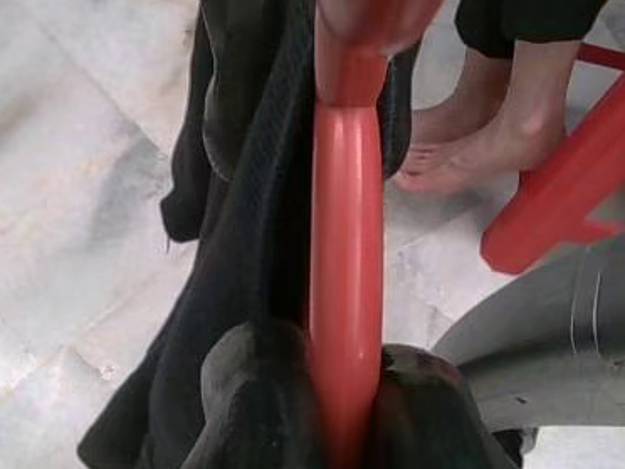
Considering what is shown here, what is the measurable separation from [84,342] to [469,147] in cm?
54.4

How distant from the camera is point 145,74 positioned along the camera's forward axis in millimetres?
1038

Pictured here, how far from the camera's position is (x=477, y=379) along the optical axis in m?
0.413

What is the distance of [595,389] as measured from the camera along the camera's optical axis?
354 millimetres

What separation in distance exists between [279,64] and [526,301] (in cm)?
32.2

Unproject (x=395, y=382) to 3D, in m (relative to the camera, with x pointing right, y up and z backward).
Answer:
(0.009, -0.017, -0.078)

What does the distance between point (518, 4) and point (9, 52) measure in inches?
28.63

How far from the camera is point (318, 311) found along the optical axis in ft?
0.259

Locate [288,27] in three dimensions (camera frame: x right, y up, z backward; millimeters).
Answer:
(-4, 29, -100)

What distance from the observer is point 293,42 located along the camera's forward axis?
3.73 inches

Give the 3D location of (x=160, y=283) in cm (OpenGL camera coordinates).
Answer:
(-20.0, -6.5, -88.0)

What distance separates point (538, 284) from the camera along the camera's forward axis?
1.264 ft

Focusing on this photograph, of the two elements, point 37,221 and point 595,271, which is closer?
point 595,271

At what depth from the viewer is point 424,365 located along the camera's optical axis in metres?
0.081

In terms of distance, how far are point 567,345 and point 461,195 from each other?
0.689 m

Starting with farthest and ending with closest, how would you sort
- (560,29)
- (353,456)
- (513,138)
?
1. (513,138)
2. (560,29)
3. (353,456)

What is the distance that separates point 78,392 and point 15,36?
577 mm

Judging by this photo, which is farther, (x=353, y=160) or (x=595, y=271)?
(x=595, y=271)

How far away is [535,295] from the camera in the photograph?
384mm

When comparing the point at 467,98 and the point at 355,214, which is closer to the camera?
the point at 355,214

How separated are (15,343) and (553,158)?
699mm

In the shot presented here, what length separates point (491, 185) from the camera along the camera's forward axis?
1046 millimetres

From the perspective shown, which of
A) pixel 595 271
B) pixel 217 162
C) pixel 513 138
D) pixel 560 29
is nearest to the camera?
pixel 217 162
